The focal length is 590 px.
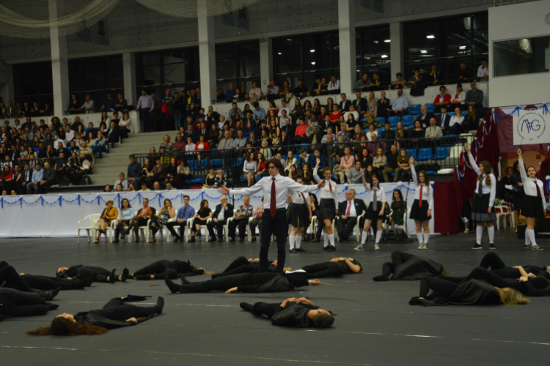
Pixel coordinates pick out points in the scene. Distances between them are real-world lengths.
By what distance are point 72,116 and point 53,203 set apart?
29.3 ft

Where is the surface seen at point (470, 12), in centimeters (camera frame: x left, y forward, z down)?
(-791, 2389, -690)

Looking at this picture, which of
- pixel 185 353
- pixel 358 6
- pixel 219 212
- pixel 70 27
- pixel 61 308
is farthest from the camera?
pixel 358 6

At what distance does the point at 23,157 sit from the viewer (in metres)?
24.9

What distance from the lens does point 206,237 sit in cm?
1688

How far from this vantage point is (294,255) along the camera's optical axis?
1220 centimetres

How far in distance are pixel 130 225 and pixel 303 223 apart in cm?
682

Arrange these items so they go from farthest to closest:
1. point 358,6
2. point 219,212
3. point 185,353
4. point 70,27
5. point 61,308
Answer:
1. point 358,6
2. point 70,27
3. point 219,212
4. point 61,308
5. point 185,353

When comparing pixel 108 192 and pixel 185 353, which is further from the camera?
pixel 108 192

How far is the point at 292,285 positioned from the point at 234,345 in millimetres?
2850

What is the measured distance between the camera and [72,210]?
19.6 m

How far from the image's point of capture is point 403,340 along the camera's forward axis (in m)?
5.00

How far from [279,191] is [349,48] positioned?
15.6 metres

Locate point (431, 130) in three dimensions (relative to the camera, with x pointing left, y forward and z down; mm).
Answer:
(-4866, 18344, -1630)

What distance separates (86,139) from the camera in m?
25.0

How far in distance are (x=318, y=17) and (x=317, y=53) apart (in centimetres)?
164

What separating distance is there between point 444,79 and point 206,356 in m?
22.7

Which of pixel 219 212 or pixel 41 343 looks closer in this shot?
pixel 41 343

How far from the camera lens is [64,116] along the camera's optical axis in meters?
27.9

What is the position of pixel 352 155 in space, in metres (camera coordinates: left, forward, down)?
(-2.38, 18.14, -0.85)

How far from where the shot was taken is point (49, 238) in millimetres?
19234

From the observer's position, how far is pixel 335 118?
68.9 ft

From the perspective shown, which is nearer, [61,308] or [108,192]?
[61,308]
